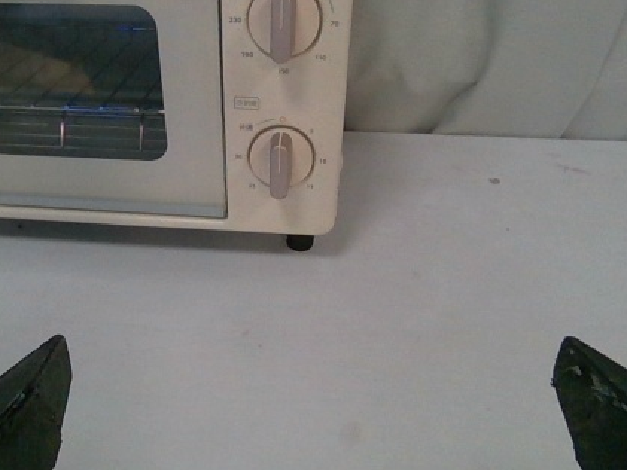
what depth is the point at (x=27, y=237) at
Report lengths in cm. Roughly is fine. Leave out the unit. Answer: 37
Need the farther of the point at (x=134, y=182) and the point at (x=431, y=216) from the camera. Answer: point at (x=431, y=216)
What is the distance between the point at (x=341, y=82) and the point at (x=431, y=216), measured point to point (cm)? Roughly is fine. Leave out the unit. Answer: 17
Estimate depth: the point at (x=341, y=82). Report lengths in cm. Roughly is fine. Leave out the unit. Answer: 30
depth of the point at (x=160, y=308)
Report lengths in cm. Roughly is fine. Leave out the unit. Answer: 33
